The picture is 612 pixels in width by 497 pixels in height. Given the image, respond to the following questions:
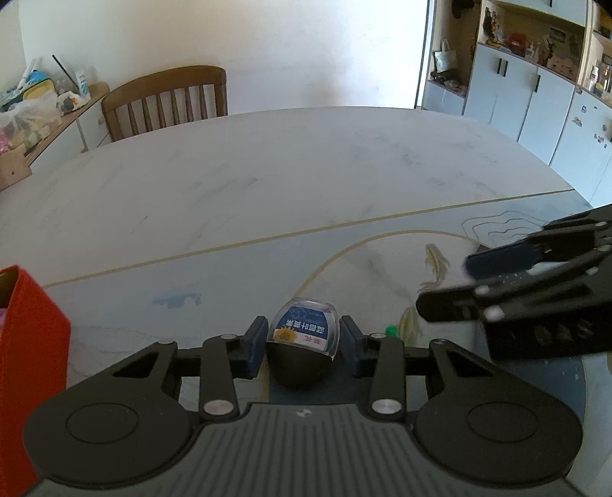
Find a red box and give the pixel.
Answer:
[27, 367]

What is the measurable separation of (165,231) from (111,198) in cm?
11.3

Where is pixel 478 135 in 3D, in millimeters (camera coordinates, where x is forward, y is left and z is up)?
(412, -315, 215)

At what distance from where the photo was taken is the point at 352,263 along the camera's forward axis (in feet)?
0.678

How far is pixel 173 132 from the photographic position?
1.252 ft

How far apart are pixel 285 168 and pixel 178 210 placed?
121 mm

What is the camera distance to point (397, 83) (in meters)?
1.052

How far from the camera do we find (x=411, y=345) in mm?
160

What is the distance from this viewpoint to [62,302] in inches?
6.81

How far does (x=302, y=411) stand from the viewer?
0.057m

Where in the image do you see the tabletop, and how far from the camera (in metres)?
[268, 184], 0.276 metres

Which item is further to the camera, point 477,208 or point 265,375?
point 477,208

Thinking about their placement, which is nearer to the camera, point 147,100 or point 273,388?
point 273,388

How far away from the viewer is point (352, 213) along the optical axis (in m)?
0.246

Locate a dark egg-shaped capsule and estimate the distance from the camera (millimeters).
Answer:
(300, 356), 139 millimeters

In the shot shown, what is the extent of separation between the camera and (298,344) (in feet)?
0.464

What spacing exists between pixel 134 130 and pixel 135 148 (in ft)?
2.187

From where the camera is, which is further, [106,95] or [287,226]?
[106,95]

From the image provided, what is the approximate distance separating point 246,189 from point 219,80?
0.755 m

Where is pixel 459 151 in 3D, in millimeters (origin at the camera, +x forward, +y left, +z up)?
(353, -229, 151)
